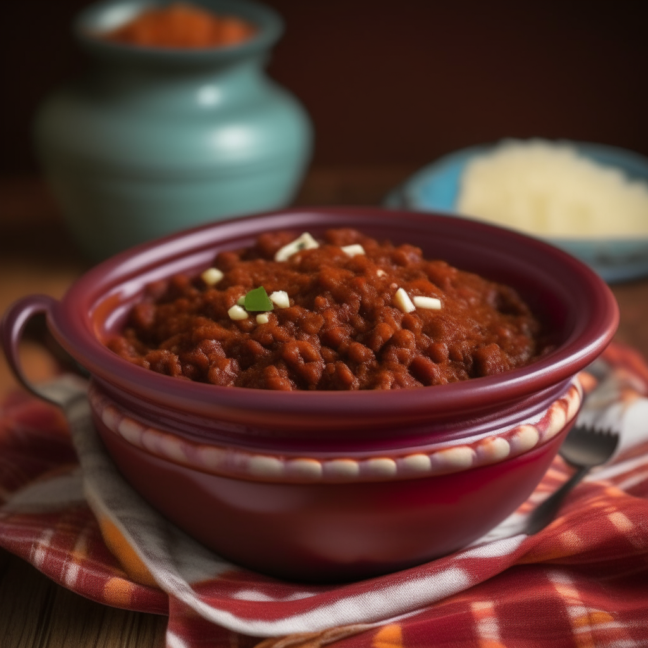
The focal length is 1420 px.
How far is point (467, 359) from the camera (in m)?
0.429
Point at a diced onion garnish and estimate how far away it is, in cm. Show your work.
Position in the image: (296, 247)
Endpoints: (274, 257), (314, 238)
Apparent size = √((314 − 274)² + (257 − 238)²) = 44 px
True size ≈ 1.5 cm
Depth = focal length × true size / apparent size = 1420 × 1.5 / 44 = 48.4 cm
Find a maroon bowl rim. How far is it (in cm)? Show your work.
Position in the image: (333, 405)
Endpoints: (53, 327), (617, 323)
Apparent size = √((617 − 53)² + (327 − 323)²) = 564 px
True size ≈ 16.5 cm
Depth = focal length × true size / apparent size = 1420 × 16.5 / 564 = 41.5 cm
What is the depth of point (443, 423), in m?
0.396
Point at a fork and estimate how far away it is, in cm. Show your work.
Position in the image: (582, 459)
Endpoints: (528, 534), (601, 430)
Apparent size = √((601 − 528)² + (534 − 430)²) = 127 px
True size ≈ 4.3 cm
Depth = focal length × true size / apparent size = 1420 × 4.3 / 127 = 48.1 cm
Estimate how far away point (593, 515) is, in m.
0.435
